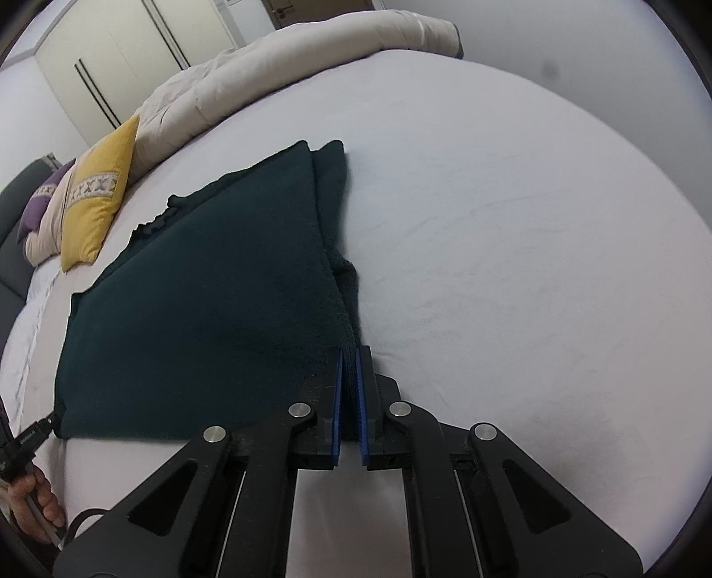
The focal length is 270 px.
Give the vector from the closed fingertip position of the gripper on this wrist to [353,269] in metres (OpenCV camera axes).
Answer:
(0.001, -0.046, 0.020)

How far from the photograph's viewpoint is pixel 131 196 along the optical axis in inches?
21.31

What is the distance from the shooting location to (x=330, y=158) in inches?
8.81

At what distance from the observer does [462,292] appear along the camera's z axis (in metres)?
0.117

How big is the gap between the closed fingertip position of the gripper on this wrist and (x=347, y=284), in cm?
4.2

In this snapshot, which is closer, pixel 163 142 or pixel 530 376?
pixel 530 376

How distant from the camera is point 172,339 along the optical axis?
0.523 feet

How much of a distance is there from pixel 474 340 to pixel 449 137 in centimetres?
17.8

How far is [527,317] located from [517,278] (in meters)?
0.020

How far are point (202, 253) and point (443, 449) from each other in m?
0.205

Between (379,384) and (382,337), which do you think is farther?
(382,337)

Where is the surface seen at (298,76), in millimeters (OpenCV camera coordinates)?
(-127, -524, 526)

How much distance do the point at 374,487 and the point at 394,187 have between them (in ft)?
0.571

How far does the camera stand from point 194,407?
133 millimetres

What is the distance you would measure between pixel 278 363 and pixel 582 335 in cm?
14.8

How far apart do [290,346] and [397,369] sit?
0.059 m

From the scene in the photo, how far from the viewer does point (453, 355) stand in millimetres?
103

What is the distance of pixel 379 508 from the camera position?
3.19 inches

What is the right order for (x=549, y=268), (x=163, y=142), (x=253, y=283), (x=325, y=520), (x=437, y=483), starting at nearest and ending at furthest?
(x=437, y=483)
(x=325, y=520)
(x=549, y=268)
(x=253, y=283)
(x=163, y=142)

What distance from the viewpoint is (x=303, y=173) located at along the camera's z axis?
8.40 inches

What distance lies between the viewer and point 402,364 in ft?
0.355

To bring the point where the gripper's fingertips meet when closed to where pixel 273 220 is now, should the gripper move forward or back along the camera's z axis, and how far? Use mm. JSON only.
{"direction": "forward", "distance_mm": 60}

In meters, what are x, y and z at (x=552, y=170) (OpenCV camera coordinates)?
(0.145, -0.083, 0.142)

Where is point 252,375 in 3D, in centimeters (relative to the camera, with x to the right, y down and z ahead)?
(-5.2, 4.8, 13.6)

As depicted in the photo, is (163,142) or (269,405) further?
(163,142)

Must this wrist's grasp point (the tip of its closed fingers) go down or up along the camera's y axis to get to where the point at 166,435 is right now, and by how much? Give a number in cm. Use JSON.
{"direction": "down", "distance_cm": 6.1}

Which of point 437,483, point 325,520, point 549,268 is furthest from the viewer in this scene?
point 549,268
